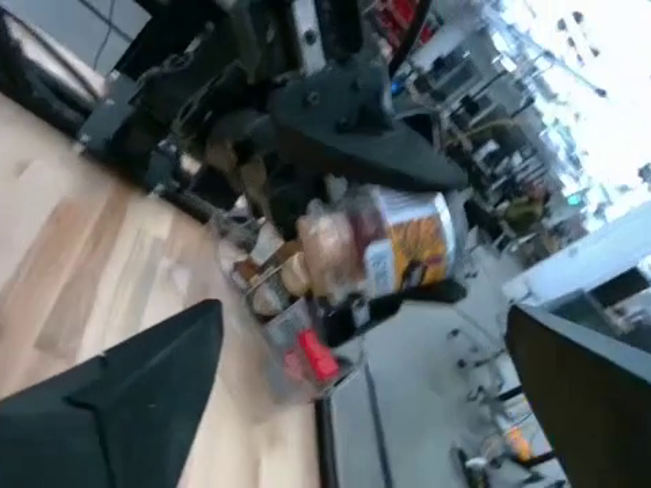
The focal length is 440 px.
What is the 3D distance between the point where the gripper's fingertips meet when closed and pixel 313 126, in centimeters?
9.5

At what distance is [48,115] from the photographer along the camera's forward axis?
54.4 cm

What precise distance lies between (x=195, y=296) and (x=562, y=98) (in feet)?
18.52

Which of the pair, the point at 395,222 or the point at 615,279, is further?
the point at 615,279

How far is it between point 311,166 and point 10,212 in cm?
40.9

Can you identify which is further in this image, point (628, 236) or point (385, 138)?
point (628, 236)

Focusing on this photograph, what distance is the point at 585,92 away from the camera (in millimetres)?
4907

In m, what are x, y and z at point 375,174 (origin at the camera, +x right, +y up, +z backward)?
(0.018, 0.025, -0.159)

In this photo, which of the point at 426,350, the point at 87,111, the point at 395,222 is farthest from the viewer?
the point at 426,350

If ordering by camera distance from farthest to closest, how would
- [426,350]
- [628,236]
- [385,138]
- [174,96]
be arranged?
[628,236] → [426,350] → [174,96] → [385,138]

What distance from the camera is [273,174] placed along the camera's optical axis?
0.22 meters

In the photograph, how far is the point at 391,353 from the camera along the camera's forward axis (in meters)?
2.92

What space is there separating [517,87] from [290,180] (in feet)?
19.10

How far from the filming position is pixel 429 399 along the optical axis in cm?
292.5

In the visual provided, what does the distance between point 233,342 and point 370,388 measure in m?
2.05

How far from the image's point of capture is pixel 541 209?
5.21m

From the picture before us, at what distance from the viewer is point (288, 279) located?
58.0 centimetres

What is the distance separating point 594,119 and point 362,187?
576.8 centimetres

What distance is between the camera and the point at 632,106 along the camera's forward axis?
4.68 meters

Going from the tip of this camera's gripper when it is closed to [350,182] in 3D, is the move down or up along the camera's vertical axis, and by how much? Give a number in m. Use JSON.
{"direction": "up", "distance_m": 0.043}

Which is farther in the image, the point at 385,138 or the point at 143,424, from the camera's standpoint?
the point at 385,138

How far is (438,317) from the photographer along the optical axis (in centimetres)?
396.3

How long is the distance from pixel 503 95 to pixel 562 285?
2336mm

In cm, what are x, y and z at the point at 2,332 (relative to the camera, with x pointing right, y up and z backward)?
(-27.4, -7.5, -37.2)

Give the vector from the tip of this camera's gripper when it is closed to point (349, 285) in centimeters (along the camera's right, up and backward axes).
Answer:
(-0.3, 0.5, -4.5)

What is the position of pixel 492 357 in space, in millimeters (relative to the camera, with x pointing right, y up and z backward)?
(1591, -1075, -4159)

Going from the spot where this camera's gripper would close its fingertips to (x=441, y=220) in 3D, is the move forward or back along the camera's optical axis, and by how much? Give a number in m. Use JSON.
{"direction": "forward", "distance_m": 0.040}
